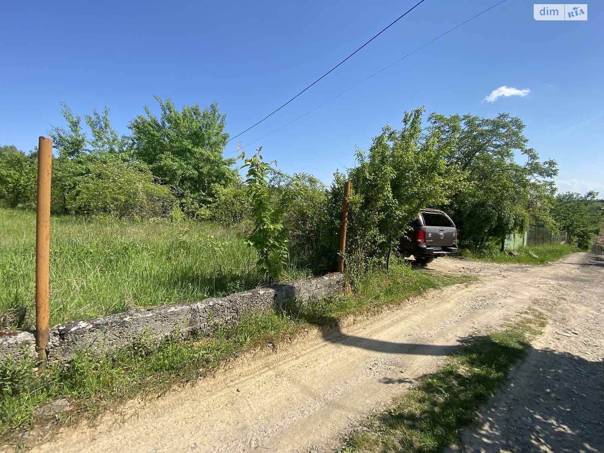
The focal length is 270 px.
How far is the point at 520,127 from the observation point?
43.7ft

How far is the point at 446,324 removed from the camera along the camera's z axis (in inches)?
166

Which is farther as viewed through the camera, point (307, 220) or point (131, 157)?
point (131, 157)

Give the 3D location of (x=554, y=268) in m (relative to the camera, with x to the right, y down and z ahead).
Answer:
(10.56, 1.74, 11.12)

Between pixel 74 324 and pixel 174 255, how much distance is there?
2.46 metres

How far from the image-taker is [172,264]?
13.8 ft

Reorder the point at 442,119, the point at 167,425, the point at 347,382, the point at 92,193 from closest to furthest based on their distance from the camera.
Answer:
the point at 167,425
the point at 347,382
the point at 92,193
the point at 442,119

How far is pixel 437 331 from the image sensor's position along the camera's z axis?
3.94m

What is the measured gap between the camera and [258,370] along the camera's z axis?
9.03ft

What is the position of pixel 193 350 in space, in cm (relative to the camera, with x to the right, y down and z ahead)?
(-110, 125, 268)

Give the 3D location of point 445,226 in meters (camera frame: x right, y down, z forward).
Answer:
(4.23, -0.01, 7.83)

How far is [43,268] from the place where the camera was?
7.27ft

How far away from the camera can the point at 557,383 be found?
2.81 metres

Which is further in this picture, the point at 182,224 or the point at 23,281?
the point at 182,224

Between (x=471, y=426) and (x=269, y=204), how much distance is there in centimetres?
315

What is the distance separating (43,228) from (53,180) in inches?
668

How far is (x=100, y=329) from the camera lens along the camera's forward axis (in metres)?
2.34

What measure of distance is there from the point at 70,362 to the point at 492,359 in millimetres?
4338

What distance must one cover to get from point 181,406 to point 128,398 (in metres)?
0.42

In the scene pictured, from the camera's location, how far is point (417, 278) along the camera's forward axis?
6070 mm

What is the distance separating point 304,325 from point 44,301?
2628mm

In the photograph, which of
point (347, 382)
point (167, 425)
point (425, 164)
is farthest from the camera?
point (425, 164)

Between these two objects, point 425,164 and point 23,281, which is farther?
point 425,164
